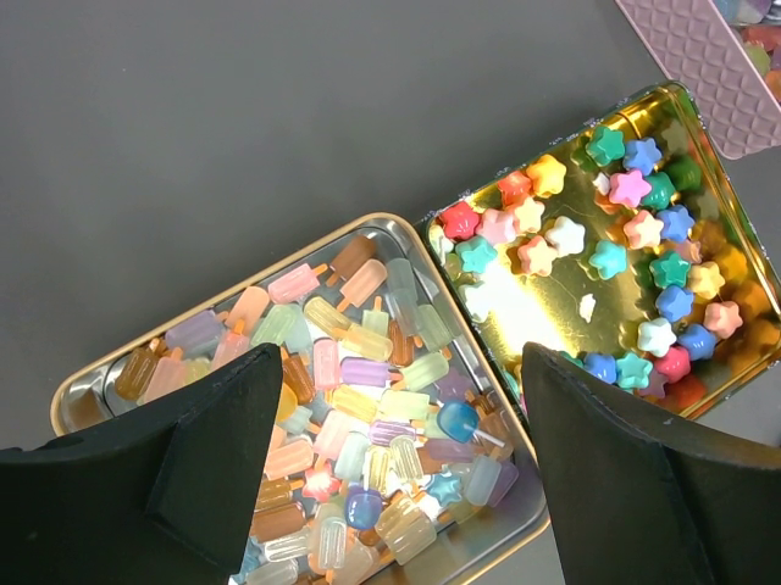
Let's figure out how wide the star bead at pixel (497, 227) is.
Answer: about 21 millimetres
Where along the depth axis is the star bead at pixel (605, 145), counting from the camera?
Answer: about 289 millimetres
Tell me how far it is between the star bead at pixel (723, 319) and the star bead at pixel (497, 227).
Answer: about 163 millimetres
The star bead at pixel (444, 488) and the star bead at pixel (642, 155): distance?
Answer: about 236 millimetres
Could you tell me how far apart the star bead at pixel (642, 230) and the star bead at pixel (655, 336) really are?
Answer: about 67 millimetres
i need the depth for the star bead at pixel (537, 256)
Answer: about 282 millimetres
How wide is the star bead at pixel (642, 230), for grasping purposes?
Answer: about 24 millimetres
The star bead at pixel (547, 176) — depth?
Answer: about 284 millimetres
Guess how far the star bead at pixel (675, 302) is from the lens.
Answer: about 295 millimetres
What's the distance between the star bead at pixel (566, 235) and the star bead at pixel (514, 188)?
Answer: about 43 millimetres
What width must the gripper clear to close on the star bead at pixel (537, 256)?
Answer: about 22 millimetres
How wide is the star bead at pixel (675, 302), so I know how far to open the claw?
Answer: about 22 millimetres
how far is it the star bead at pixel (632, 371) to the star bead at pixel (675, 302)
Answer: about 51 millimetres
